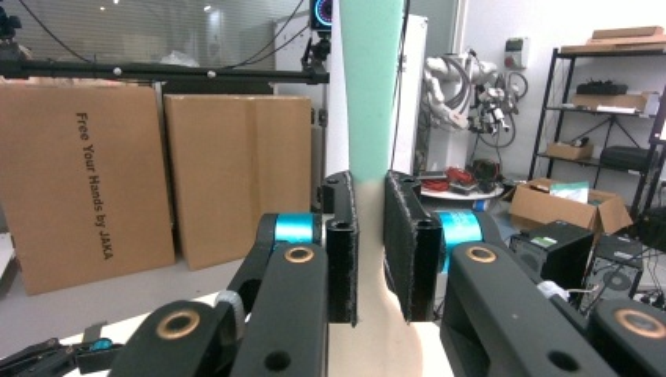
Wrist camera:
In three-dimensional space, how far apart are the point at (418, 24) and the point at (211, 107) in cm? Leave out the unit. 145
What distance separates the point at (211, 107) from the camera in cm? Leave out the unit. 169
Please identify which of the point at (73, 66) and the point at (418, 24) is nearest the camera. point at (73, 66)
In three-dimensional space, how far apart are the point at (494, 270) and the point at (109, 93) in cm? Leave out the unit. 184
Give me the depth of the point at (109, 93). Give it in cm. Leave out the unit. 152
How far does the camera sit from the point at (494, 270) in cm? Leave out the unit. 6
Answer this for the image: the point at (636, 107) closer to the camera than the point at (234, 99)? Return a boolean. False
